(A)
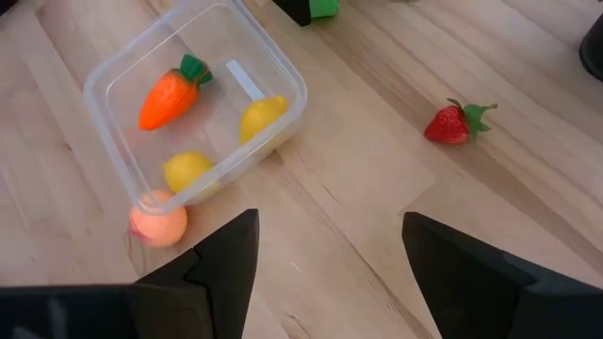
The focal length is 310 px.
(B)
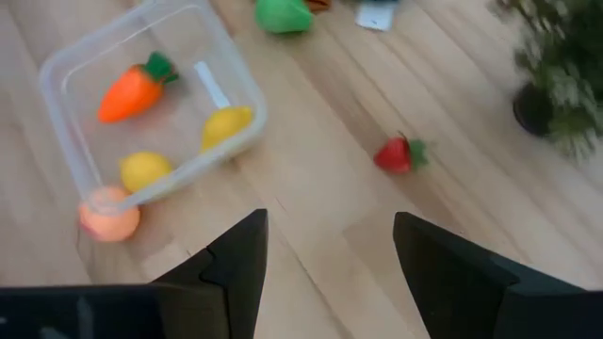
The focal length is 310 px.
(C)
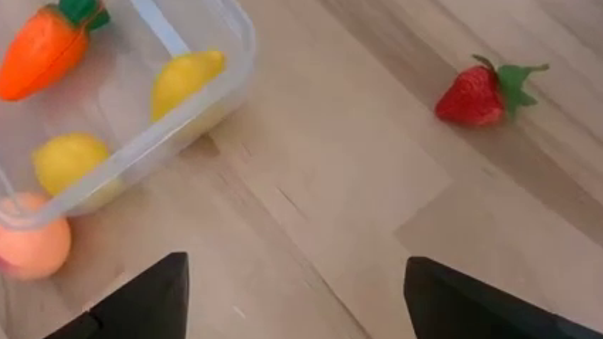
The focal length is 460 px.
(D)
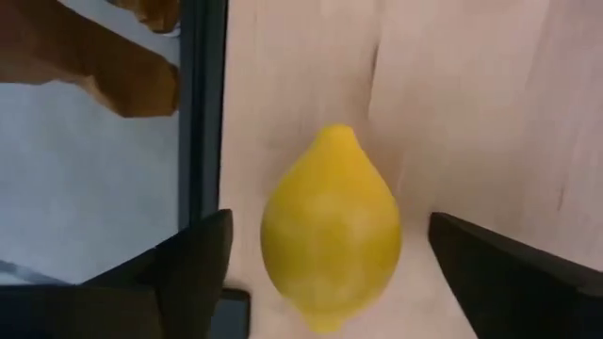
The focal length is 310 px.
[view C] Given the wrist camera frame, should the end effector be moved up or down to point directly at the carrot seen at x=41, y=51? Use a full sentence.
For pointing at the carrot seen at x=41, y=51, the required shift in the wrist image is up.
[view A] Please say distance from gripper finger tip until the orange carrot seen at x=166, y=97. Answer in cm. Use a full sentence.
The separation between the fingertips and the orange carrot seen at x=166, y=97 measures 25.5 centimetres.
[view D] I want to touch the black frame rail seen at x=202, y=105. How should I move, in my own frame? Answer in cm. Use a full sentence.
To land the fingertips on the black frame rail seen at x=202, y=105, translate the gripper 4.8 centimetres left, 3.9 centimetres up and 2.4 centimetres forward.
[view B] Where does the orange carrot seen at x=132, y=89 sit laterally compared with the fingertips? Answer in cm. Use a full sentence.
The left/right displacement of the orange carrot seen at x=132, y=89 relative to the tool tip is 17.5 centimetres left.
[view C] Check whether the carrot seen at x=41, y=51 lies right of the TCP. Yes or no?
no
